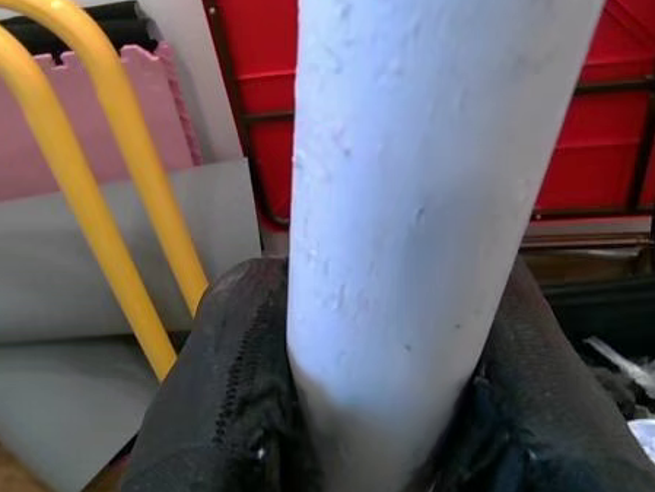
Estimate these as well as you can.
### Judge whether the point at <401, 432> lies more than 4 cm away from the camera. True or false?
true

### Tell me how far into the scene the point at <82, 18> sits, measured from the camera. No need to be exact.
54 cm

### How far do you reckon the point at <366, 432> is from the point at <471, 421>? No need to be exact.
1 cm

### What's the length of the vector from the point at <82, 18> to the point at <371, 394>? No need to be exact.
58 cm

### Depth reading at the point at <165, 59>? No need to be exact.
84 cm

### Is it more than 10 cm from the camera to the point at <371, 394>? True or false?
false

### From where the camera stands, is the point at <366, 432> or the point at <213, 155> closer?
the point at <366, 432>

